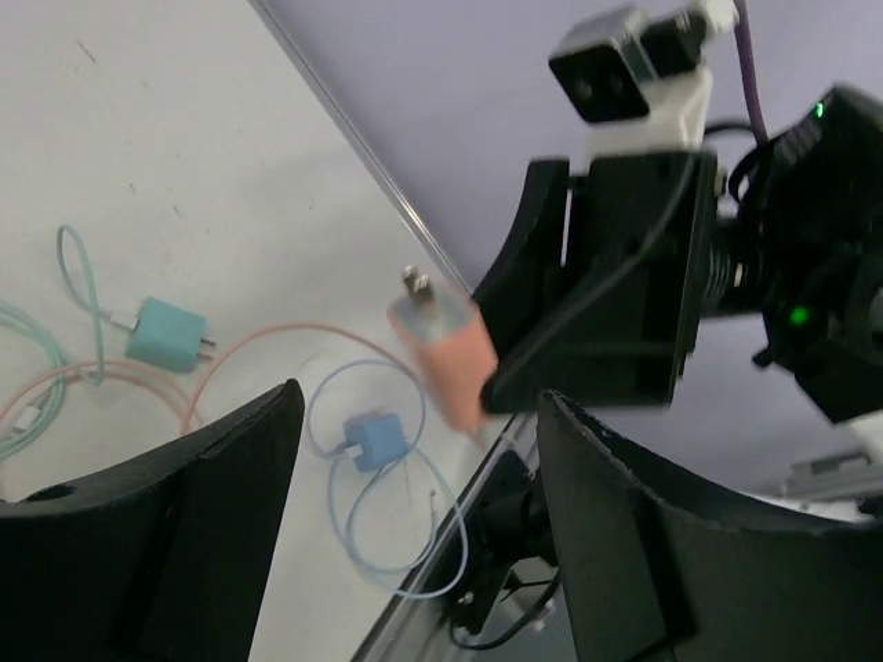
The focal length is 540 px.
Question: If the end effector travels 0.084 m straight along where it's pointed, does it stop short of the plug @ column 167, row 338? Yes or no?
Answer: Yes.

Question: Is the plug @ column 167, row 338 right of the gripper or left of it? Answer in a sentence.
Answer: Relative to my fingers, the plug @ column 167, row 338 is on my left.

